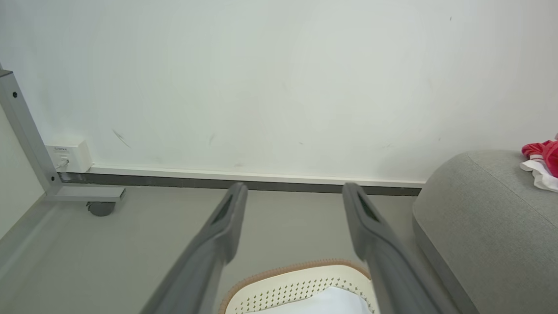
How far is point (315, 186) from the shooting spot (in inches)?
34.01

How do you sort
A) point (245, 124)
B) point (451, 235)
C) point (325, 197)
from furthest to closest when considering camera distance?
point (325, 197), point (245, 124), point (451, 235)

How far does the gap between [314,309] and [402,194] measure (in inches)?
24.69

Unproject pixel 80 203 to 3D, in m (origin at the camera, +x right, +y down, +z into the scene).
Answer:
(-0.590, 0.138, 0.708)

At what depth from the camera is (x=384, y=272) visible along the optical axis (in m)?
0.064

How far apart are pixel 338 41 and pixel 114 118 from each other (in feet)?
2.126

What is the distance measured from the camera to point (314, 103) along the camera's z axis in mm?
709

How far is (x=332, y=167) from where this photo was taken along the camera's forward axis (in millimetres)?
831

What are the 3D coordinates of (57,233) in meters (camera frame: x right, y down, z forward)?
(-0.580, 0.199, 0.614)

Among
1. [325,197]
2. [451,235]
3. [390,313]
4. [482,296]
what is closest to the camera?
[390,313]

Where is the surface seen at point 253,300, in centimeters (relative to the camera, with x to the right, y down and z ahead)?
(-4.7, 27.2, 43.4)

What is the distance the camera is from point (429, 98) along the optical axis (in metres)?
0.724

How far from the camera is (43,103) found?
0.651 meters

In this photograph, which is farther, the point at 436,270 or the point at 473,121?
the point at 473,121

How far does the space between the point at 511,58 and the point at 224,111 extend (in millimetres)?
858

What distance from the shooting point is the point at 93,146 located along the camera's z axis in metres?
0.726

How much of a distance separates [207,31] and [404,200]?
2.829 ft

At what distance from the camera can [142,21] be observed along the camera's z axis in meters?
0.579

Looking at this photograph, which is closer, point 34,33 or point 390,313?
point 390,313

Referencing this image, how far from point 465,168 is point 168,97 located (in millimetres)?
779

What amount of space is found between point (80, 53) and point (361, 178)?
896 millimetres

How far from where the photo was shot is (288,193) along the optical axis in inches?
33.94
